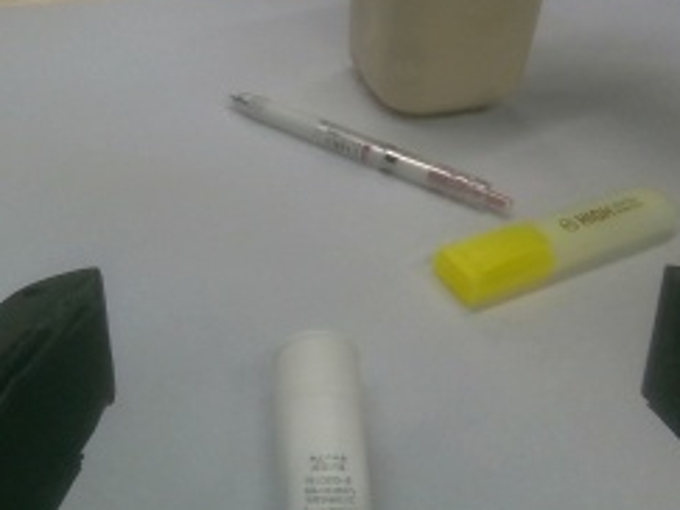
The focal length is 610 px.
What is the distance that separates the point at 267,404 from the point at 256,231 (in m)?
0.081

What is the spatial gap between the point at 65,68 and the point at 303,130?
5.51 inches

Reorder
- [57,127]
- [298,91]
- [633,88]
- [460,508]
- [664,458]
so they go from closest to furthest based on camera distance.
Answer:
[460,508] < [664,458] < [57,127] < [298,91] < [633,88]

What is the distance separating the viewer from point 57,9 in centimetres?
37.6

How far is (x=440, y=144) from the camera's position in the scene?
308 mm

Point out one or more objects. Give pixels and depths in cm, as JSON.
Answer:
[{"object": "white tube", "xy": [323, 458], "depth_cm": 14.1}]

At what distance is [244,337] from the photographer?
0.644ft

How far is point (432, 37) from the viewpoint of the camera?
0.288 metres

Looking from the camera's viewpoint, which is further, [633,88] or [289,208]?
[633,88]

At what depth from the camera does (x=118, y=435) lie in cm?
16.5

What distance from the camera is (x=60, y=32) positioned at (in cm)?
35.3

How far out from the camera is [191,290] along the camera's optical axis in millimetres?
209

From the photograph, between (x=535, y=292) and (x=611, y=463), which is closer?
(x=611, y=463)

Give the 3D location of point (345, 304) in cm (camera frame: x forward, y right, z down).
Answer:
(21.4, 0.2, 1.7)

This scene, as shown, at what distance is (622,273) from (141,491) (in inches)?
7.72

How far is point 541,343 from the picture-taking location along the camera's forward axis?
21.1 cm

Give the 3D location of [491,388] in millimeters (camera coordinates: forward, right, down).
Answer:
(194, 48, 42)

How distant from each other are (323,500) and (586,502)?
0.262ft
